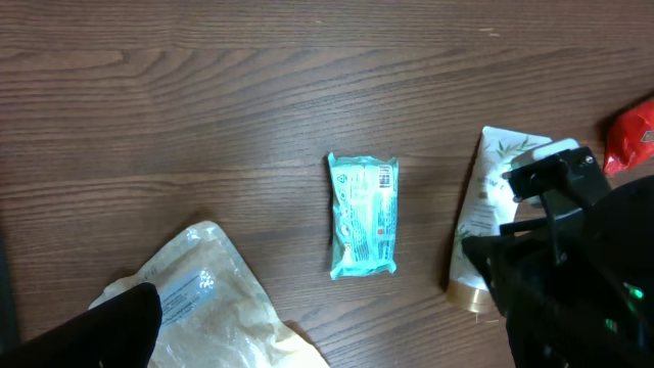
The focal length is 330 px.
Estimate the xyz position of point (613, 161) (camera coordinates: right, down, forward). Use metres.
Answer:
(0.376, -0.032, 0.433)

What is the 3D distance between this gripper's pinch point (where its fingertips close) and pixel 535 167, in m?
0.198

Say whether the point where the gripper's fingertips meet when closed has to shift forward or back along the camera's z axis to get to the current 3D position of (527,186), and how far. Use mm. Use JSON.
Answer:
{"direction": "forward", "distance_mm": 139}

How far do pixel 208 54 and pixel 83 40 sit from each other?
0.376ft

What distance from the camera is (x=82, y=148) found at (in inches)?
12.42

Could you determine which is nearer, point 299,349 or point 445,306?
point 299,349

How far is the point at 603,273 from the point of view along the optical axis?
0.487 feet

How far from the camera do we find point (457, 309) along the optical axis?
40.4cm

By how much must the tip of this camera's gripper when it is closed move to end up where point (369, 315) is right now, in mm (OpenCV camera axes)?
(47, 116, 285)

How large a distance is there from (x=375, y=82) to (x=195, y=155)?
0.689 ft

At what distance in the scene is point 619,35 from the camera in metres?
0.443

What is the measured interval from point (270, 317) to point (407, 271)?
163mm

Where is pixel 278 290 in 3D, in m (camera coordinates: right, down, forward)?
(-0.055, 0.114, 0.358)

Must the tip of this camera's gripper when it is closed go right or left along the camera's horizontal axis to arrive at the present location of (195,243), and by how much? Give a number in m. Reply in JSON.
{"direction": "left", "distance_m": 0.131}

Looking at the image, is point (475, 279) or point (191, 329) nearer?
point (191, 329)

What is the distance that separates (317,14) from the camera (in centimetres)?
35.8

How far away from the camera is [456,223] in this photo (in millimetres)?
400

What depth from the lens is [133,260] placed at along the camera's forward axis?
0.327 m

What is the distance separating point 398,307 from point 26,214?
391mm

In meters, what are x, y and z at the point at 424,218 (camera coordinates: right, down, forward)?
(0.112, 0.039, 0.391)

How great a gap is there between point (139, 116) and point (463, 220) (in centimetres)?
36.6

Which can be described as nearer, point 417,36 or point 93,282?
point 93,282

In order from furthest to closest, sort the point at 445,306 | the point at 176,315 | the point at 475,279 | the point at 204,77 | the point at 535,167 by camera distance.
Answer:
the point at 445,306 > the point at 475,279 > the point at 204,77 > the point at 176,315 > the point at 535,167

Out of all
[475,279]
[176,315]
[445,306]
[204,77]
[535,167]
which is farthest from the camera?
[445,306]

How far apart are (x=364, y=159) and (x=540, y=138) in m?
0.211

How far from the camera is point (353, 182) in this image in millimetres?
345

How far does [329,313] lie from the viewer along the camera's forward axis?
0.371 m
